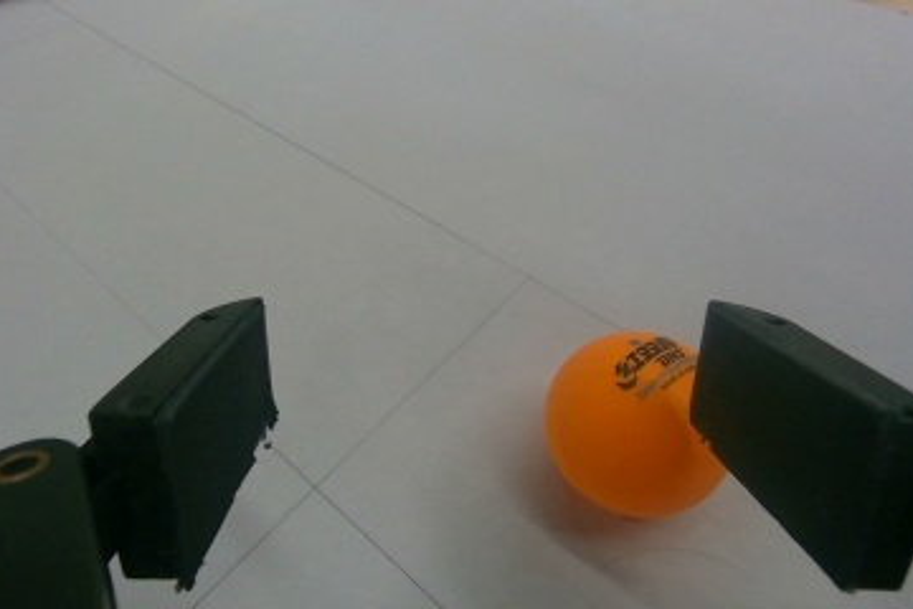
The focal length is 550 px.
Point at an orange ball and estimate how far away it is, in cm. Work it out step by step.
Position in the image: (630, 452)
Endpoints: (607, 339), (651, 516)
Size in the image = √((651 - 607)² + (516 - 339)²) = 182 px
Actual size ≈ 3.7 cm
Distance from the camera = focal length · actual size / size in the image = 550 · 3.7 / 182 = 11.2 cm
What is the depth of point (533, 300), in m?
0.17
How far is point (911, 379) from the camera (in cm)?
15.2
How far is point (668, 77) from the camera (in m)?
0.26
